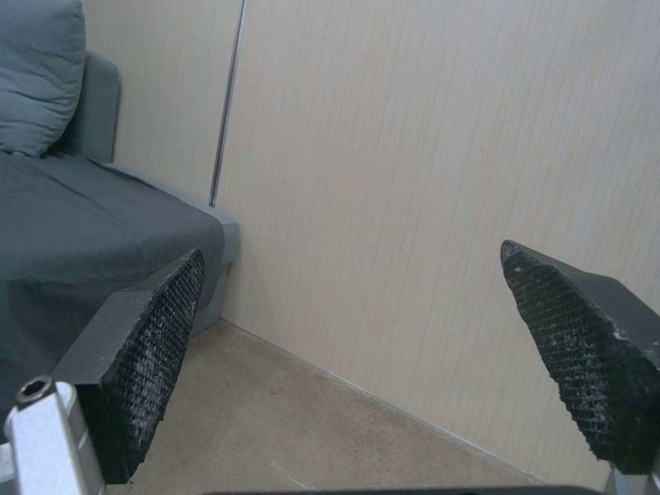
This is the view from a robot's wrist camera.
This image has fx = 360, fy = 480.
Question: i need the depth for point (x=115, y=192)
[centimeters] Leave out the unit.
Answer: 96.2

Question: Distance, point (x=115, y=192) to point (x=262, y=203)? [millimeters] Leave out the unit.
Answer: 409

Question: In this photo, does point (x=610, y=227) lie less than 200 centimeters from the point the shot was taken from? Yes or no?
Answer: yes

